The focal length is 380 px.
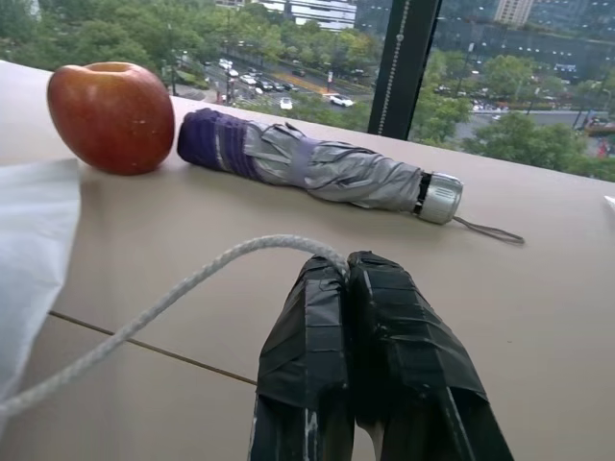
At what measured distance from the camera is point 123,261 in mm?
211

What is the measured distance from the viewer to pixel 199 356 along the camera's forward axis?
0.160 metres

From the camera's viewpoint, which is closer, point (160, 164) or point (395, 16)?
point (160, 164)

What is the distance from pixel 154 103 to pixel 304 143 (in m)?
0.116

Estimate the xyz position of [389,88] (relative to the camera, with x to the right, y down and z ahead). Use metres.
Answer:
(0.141, -0.234, 0.621)

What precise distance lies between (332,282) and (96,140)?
0.257 meters

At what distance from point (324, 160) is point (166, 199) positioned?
4.77 inches

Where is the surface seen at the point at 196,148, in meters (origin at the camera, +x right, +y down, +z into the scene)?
(-0.088, -0.068, 0.310)

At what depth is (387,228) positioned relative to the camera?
268 mm

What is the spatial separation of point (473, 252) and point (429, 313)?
0.663 ft

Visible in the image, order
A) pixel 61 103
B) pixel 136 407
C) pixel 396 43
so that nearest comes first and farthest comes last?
pixel 136 407 → pixel 61 103 → pixel 396 43

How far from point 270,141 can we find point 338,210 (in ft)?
0.245

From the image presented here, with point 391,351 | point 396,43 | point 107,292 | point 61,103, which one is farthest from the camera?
point 396,43

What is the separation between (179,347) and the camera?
16.3cm

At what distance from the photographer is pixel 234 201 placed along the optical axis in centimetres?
28.7

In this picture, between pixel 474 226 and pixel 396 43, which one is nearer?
pixel 474 226

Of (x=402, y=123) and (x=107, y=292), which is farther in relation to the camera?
(x=402, y=123)

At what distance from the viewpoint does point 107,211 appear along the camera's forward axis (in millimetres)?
260

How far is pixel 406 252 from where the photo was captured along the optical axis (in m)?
0.245

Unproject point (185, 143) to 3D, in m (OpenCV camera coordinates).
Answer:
(-0.098, -0.072, 0.312)

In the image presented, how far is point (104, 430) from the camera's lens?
0.425 feet

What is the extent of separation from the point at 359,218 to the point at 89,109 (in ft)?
0.672

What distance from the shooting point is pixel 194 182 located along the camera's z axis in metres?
0.307
